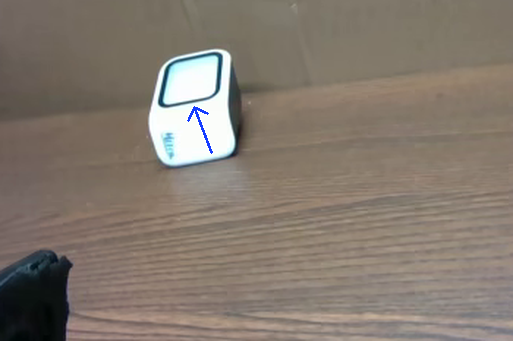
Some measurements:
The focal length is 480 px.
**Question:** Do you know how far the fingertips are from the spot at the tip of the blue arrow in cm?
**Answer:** 43

